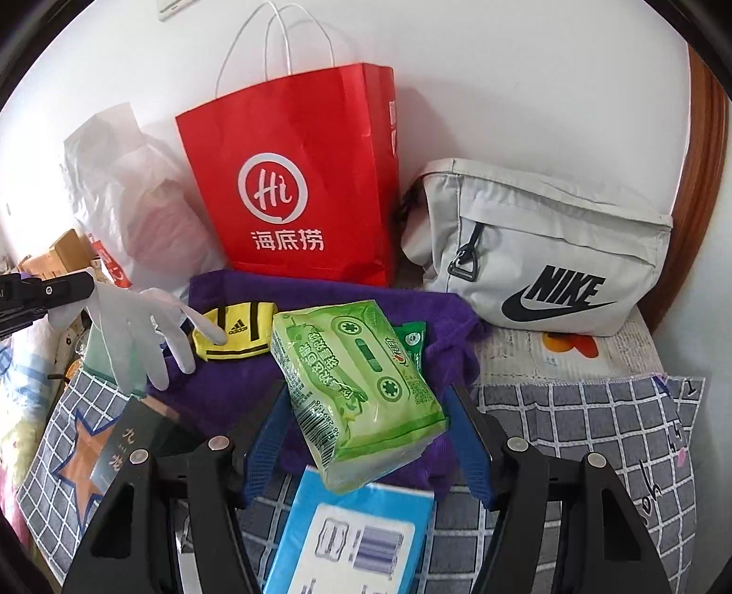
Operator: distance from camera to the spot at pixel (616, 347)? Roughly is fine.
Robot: About 27 centimeters.
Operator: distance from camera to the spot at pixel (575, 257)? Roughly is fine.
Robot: About 24 centimeters.
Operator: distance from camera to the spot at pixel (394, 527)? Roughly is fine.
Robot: About 13 centimeters.
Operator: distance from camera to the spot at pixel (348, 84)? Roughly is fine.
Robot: About 20 centimeters.
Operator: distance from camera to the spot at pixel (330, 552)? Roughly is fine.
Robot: About 12 centimeters.
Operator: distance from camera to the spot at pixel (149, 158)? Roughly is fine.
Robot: About 27 centimeters.
